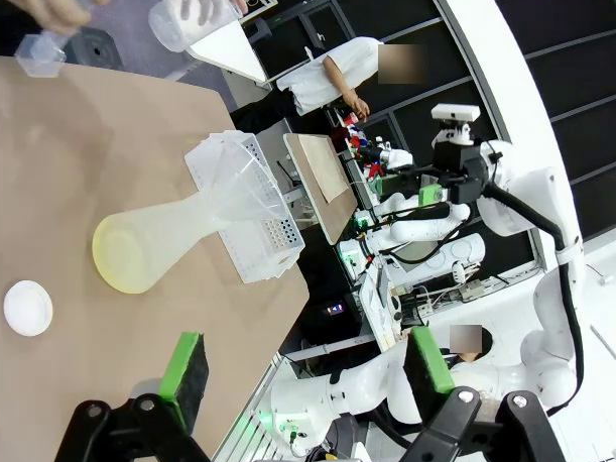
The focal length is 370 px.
<question>Which object, the spot at pixel x=591, y=218 or the spot at pixel x=368, y=378, has more distance to the camera?</question>
<answer>the spot at pixel x=591, y=218</answer>
<question>Depth estimate for the spot at pixel x=73, y=447, please.</question>
<answer>~7.1 cm</answer>
<question>is the spot at pixel x=561, y=59 more distant from the lens than the spot at pixel x=288, y=431</question>
<answer>yes</answer>
<question>how far away is the spot at pixel x=561, y=59 from the spot at pixel x=73, y=447</question>
<answer>~522.2 cm</answer>
